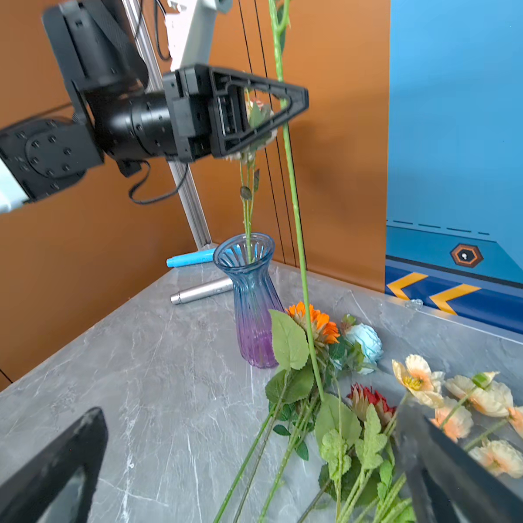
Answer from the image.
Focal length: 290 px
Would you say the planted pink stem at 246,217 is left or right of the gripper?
Left.
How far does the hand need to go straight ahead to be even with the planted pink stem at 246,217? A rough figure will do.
0.41m.
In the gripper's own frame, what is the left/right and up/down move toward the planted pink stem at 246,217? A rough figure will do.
Left: 0.01m, then down: 0.08m.
